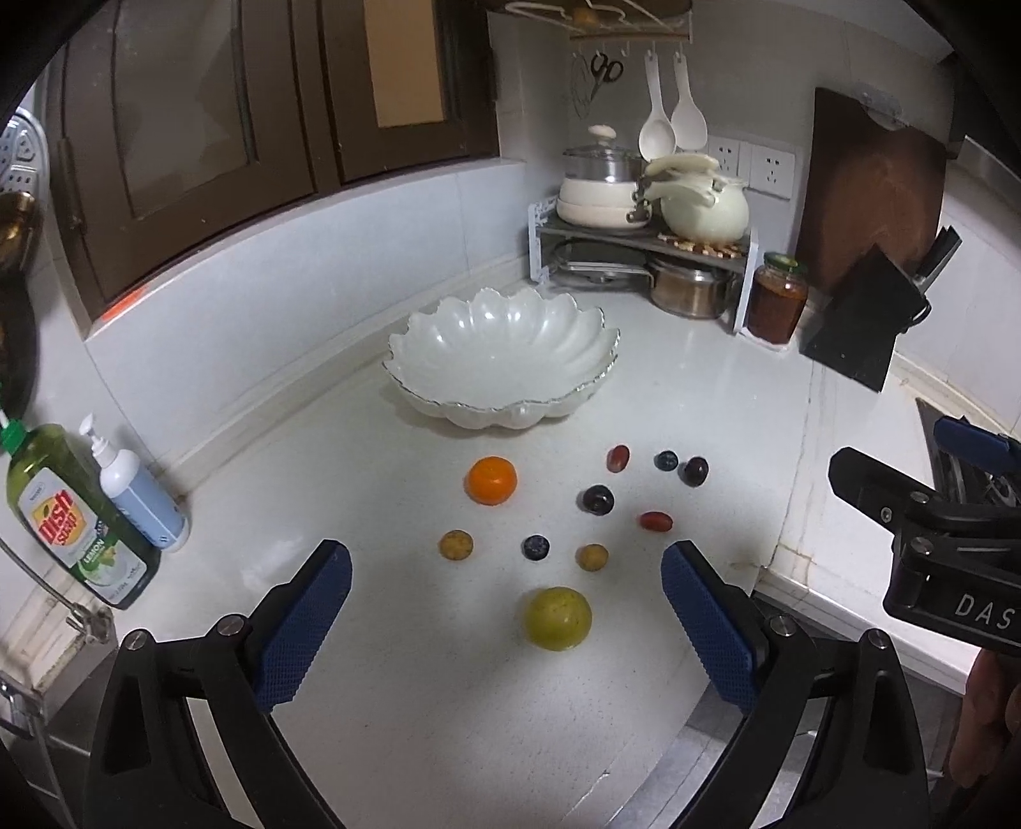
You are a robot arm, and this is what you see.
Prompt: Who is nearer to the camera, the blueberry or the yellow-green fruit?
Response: The nearer one is the yellow-green fruit.

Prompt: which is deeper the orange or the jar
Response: The jar is further away.

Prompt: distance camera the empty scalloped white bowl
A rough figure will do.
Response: Looks like 54 centimeters.

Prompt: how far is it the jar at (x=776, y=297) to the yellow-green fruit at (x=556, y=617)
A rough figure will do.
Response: Approximately 57 centimeters.

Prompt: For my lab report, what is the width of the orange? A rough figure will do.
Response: I'd say 5 centimeters.

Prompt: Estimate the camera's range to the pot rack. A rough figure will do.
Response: Approximately 55 centimeters.

